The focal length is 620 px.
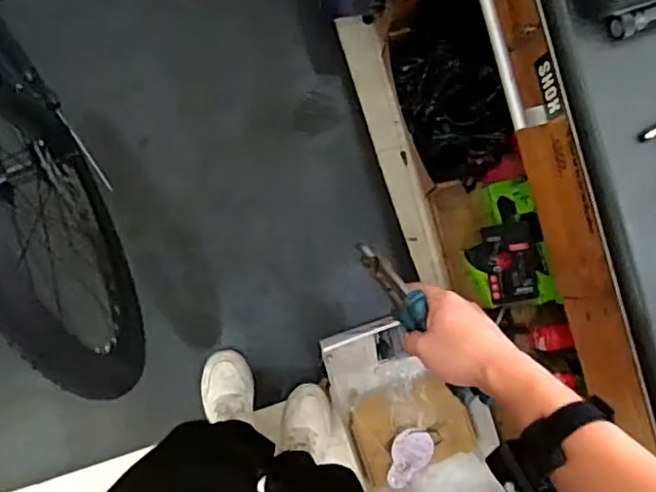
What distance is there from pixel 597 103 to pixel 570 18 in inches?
3.11

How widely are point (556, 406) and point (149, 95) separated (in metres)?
1.17

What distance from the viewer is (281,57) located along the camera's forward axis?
1.36 metres

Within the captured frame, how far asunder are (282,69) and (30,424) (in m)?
0.88

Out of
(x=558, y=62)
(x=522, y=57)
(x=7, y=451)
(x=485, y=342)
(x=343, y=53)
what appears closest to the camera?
(x=485, y=342)

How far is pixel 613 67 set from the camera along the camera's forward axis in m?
0.53

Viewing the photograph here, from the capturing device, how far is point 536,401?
17.10 inches

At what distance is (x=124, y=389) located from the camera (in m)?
0.87

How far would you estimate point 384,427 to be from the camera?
1.30m

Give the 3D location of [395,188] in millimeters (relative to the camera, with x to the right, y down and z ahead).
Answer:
(159, -128, 1396)

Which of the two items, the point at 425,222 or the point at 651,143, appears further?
the point at 425,222

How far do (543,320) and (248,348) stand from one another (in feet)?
2.04

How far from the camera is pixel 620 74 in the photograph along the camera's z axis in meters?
0.53

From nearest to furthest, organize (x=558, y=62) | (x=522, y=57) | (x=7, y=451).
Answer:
(x=558, y=62) < (x=522, y=57) < (x=7, y=451)

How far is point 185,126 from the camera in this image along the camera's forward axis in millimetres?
1382

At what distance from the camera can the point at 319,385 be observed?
1.31m

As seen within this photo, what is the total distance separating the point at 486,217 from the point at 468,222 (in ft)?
0.19

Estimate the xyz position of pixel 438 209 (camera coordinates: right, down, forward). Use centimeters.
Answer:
(23.4, -7.4, 126.7)

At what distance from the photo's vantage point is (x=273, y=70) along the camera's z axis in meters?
1.37

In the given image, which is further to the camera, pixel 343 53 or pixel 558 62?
pixel 343 53

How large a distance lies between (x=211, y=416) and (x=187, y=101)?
26.26 inches

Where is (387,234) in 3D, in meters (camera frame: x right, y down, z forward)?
(0.137, -0.023, 1.370)

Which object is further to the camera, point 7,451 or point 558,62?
point 7,451
